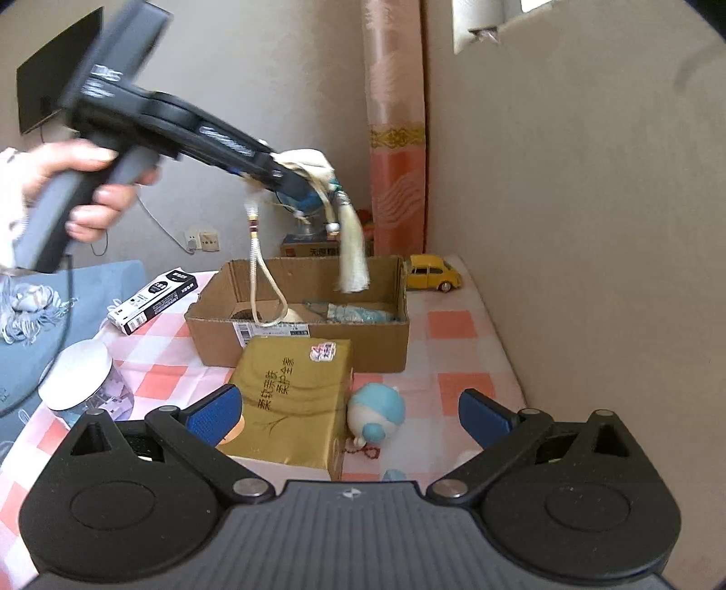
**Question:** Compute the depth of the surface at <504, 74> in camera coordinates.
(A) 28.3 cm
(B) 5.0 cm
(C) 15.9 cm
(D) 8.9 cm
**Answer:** A

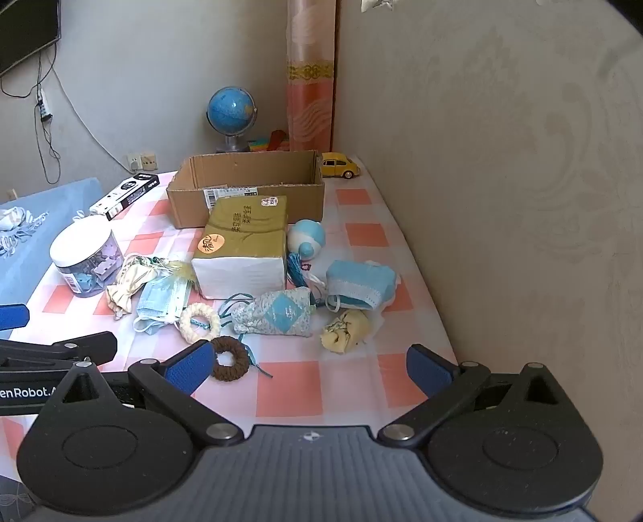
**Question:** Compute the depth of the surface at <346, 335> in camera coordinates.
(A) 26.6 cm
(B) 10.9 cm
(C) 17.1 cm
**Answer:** A

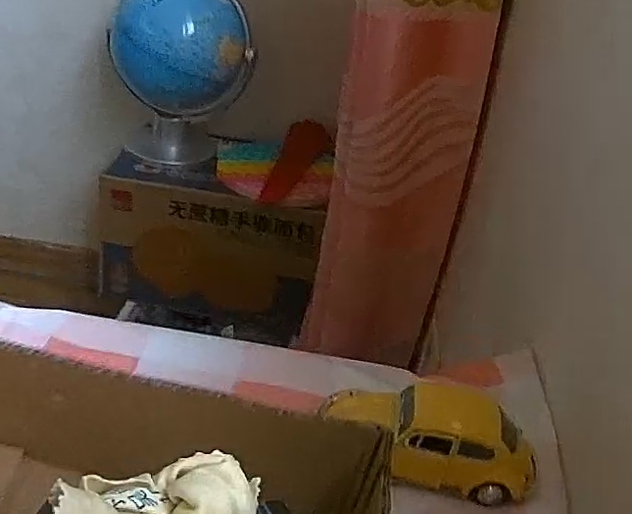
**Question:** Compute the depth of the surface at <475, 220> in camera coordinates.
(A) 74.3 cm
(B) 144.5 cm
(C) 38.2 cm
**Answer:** A

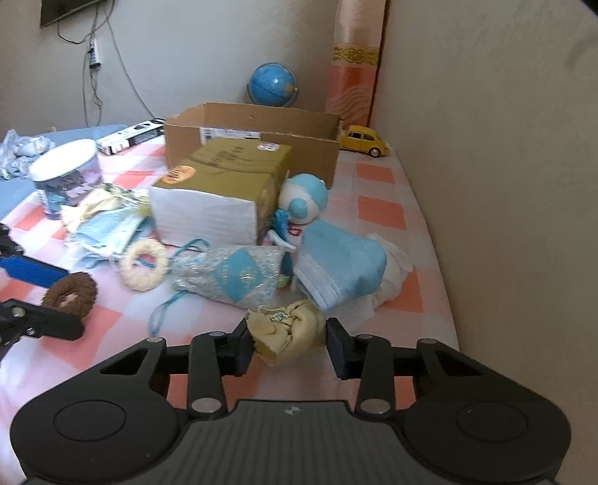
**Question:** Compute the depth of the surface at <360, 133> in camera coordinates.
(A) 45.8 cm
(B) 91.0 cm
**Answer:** A

